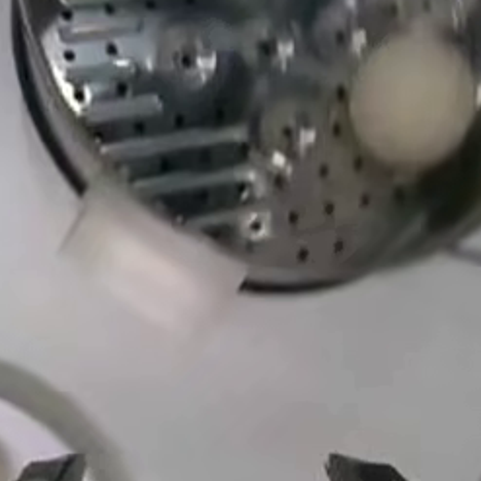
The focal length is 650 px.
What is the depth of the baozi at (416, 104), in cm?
38.1
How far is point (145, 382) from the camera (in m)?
0.50
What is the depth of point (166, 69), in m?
0.37
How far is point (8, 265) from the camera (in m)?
0.48
